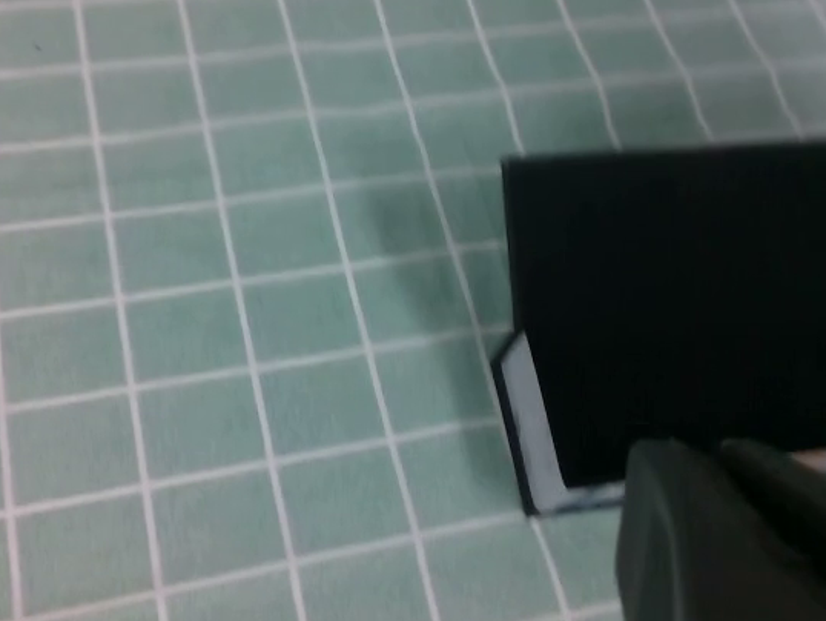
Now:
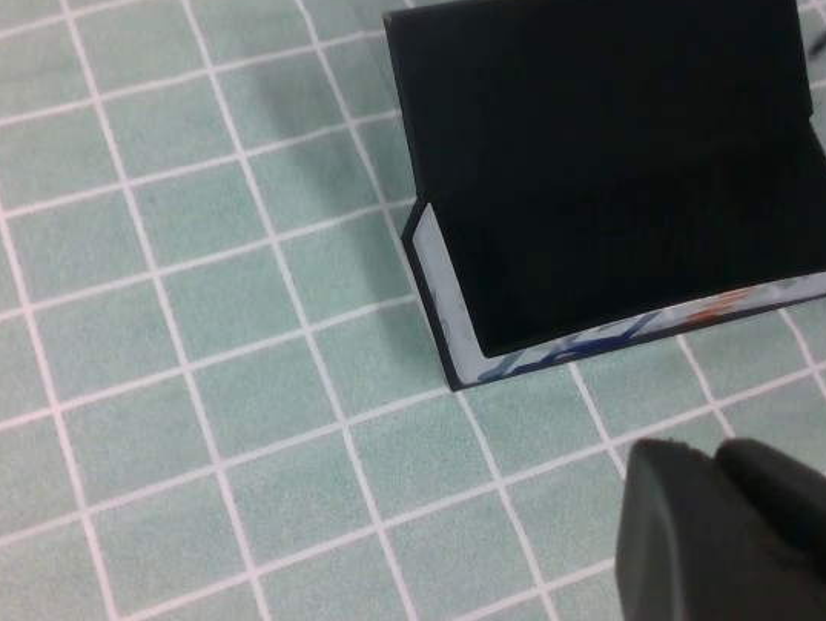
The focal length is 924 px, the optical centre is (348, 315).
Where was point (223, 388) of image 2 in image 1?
[304, 486]
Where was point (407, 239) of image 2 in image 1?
[496, 364]
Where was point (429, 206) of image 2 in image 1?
[522, 336]
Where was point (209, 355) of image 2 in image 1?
[295, 453]
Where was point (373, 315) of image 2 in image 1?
[456, 434]
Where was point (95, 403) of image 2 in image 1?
[183, 486]
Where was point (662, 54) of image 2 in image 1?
[762, 219]
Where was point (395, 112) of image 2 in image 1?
[497, 245]
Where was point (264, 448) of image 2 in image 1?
[338, 551]
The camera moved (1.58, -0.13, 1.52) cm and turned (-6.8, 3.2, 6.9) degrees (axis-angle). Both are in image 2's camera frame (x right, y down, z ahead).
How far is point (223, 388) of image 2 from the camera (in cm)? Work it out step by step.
In image 1: (304, 486)
Lens distortion: small
Without the rotation = (304, 486) rotated by (6.8, -3.2, -6.9) degrees = (267, 382)
Parallax in x = 267 − 223 = 44 px
Pixels from centre = 267 − 348 = -81 px
Depth = (focal length × move right − pixels from centre × move ahead) / parallax = (924 × 1.58 − (-81) × 1.52) / 44 = (1459.92 − (-123.12)) / 44 = 1583.04 / 44 = 36.0 cm
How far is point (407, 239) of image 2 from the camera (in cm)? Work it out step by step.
In image 1: (496, 364)
Lens distortion: small
Without the rotation = (496, 364) rotated by (6.8, -3.2, -6.9) degrees = (442, 240)
Parallax in x = 442 − 407 = 35 px
Pixels from centre = 442 − 348 = 94 px
Depth = (focal length × move right − pixels from centre × move ahead) / parallax = (924 × 1.58 − 94 × 1.52) / 35 = (1459.92 − 142.88) / 35 = 1317.04 / 35 = 37.6 cm
